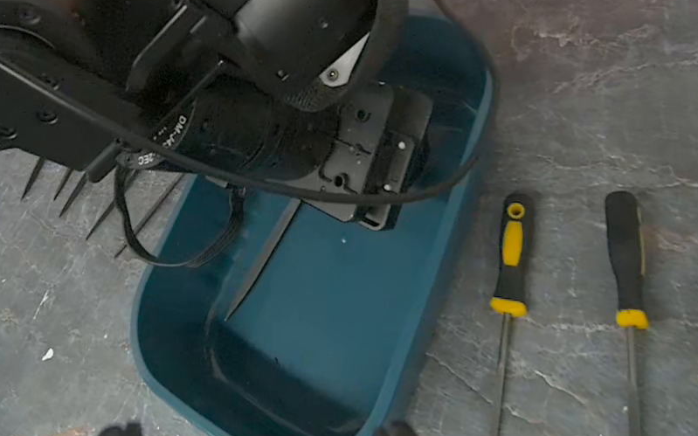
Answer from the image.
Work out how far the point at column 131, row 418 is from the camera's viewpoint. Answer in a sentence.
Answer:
It's about 394 mm away.
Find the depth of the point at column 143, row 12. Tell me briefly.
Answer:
About 181 mm.
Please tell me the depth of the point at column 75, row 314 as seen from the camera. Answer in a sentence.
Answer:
It's roughly 445 mm from the lens.
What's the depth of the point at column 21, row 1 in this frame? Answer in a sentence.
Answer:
I'd estimate 137 mm.
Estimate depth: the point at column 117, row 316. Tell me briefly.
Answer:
Roughly 429 mm from the viewpoint.
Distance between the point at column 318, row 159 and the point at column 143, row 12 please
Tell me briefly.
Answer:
Roughly 115 mm.
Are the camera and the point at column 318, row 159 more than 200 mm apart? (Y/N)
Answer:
Y
